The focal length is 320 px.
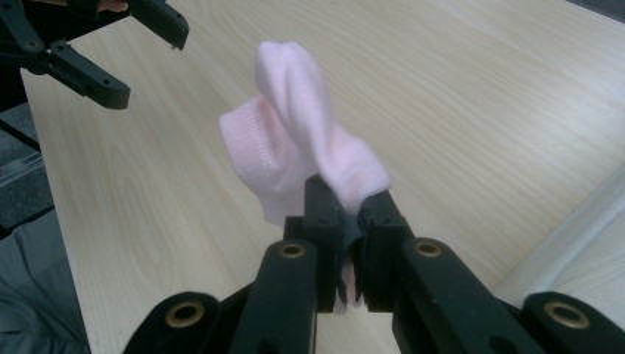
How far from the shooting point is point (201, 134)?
0.327 meters

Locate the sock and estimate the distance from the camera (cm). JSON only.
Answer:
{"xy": [302, 151], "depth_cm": 10.2}

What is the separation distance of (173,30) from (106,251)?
0.607 feet

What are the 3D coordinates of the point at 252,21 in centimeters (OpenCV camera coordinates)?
(-8.0, -21.0, 43.1)

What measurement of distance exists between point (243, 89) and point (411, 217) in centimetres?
22.8

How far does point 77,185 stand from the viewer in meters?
0.306

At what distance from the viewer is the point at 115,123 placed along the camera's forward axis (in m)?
0.348

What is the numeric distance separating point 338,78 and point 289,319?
33.0 cm

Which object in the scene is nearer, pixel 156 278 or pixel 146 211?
pixel 156 278

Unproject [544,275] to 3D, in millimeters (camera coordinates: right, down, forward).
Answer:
(153, 65, 209)

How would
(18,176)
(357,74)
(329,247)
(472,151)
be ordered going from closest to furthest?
(329,247), (472,151), (357,74), (18,176)

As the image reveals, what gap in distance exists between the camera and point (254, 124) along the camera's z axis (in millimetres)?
115

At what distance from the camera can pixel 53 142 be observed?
0.340 meters

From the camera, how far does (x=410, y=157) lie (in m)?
0.285

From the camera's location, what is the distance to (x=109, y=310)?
237 mm

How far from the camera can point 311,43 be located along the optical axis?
39.2 cm

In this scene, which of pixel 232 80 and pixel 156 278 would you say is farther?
pixel 232 80

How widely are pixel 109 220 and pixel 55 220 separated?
0.113 metres
